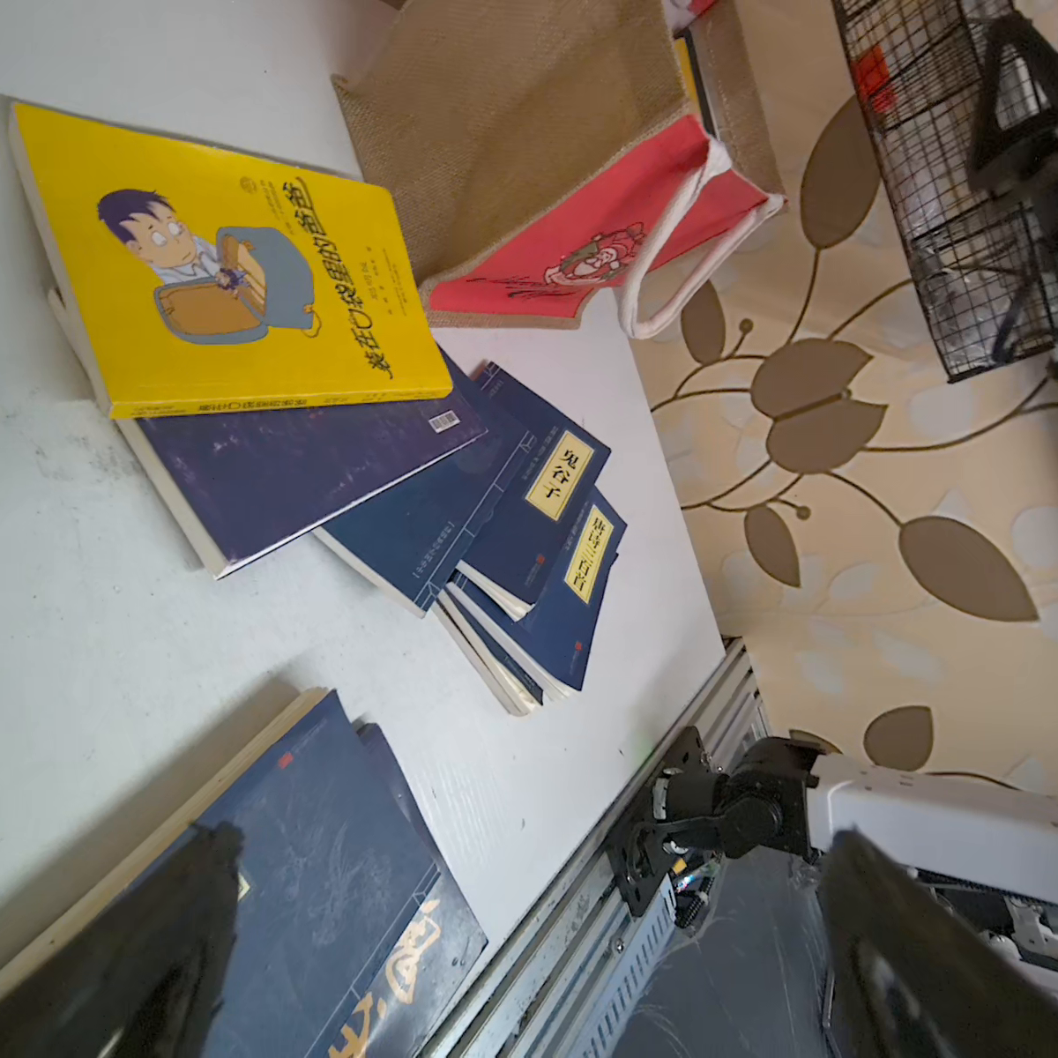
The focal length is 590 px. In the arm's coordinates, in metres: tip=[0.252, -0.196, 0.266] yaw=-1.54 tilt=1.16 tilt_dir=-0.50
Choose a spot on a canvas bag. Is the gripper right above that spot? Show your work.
Canvas bag: at (536, 145)
Spot straight below the gripper: (74, 841)
Error right in the image: about 0.113 m
Error up in the image: about 0.389 m
Image right, in the arm's axes = (cos(yaw), sin(yaw)) = (cos(-1.54), sin(-1.54)) = (0.031, -1.000)
Image up, in the arm's axes = (-sin(yaw), cos(yaw)) = (1.000, 0.031)
Move = error right * image right + error up * image up = 0.113 * (0.031, -1.000) + 0.389 * (1.000, 0.031) = (0.393, -0.101) m
Goal = tip + move = (0.252, -0.196) + (0.393, -0.101) = (0.645, -0.297) m
Length of the move = sqrt(0.393^2 + (-0.101)^2) = 0.406 m
Lined up (within 0.02 m)? 0.406 >= 0.02, so no
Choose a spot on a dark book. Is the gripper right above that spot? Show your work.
Dark book: at (406, 534)
Spot straight below the gripper: (74, 841)
Error right in the image: about 0.123 m
Error up in the image: about 0.161 m
Image right, in the arm's axes = (cos(yaw), sin(yaw)) = (cos(-1.54), sin(-1.54)) = (0.031, -1.000)
Image up, in the arm's axes = (-sin(yaw), cos(yaw)) = (1.000, 0.031)
Move = error right * image right + error up * image up = 0.123 * (0.031, -1.000) + 0.161 * (1.000, 0.031) = (0.165, -0.118) m
Goal = tip + move = (0.252, -0.196) + (0.165, -0.118) = (0.417, -0.314) m
Length of the move = sqrt(0.165^2 + (-0.118)^2) = 0.203 m
Lined up (within 0.02 m)? 0.203 >= 0.02, so no
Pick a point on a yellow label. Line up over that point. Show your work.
Yellow label: at (571, 453)
Spot straight below the gripper: (74, 841)
Error right in the image: about 0.265 m
Error up in the image: about 0.272 m
Image right, in the arm's axes = (cos(yaw), sin(yaw)) = (cos(-1.54), sin(-1.54)) = (0.031, -1.000)
Image up, in the arm's axes = (-sin(yaw), cos(yaw)) = (1.000, 0.031)
Move = error right * image right + error up * image up = 0.265 * (0.031, -1.000) + 0.272 * (1.000, 0.031) = (0.280, -0.257) m
Goal = tip + move = (0.252, -0.196) + (0.280, -0.257) = (0.532, -0.453) m
Length of the move = sqrt(0.280^2 + (-0.257)^2) = 0.380 m
Lined up before the move (within 0.02 m)? 0.380 >= 0.02, so no
